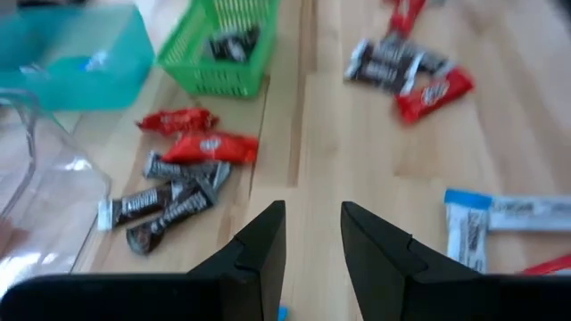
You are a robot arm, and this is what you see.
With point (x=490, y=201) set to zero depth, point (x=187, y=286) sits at -19.6 cm.
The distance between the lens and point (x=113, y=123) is 34.1 cm.
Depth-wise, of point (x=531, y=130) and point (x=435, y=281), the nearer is point (x=435, y=281).
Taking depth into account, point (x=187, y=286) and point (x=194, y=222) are 24.1 cm apart.
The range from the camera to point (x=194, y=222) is 26.1 cm.
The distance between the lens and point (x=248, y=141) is 29.1 cm.
